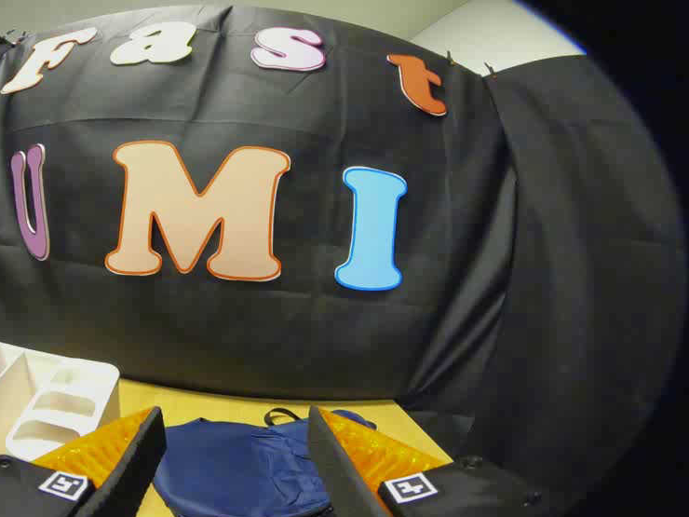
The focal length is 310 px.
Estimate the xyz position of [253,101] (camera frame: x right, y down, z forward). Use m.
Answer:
(-0.167, -0.406, 0.567)

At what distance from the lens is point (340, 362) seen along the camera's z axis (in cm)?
65.6

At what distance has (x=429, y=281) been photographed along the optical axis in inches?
28.55

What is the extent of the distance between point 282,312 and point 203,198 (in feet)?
1.01

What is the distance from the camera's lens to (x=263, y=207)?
573 mm

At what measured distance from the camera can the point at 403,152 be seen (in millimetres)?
705

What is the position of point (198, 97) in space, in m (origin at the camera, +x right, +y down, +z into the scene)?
(-0.279, -0.419, 0.518)

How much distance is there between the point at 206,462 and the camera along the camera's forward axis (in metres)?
0.30

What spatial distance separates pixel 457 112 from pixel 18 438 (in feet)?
4.04

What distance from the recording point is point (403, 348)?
71.1cm

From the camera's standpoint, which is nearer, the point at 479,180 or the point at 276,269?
the point at 276,269

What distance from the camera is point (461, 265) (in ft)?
2.50

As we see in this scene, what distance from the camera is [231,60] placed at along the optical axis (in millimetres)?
549

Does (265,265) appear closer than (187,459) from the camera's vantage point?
No

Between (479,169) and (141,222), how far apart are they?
89.1 cm

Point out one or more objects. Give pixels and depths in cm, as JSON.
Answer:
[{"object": "dark blue schoolbag", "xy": [249, 476], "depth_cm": 30.5}]

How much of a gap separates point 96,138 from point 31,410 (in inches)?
23.92
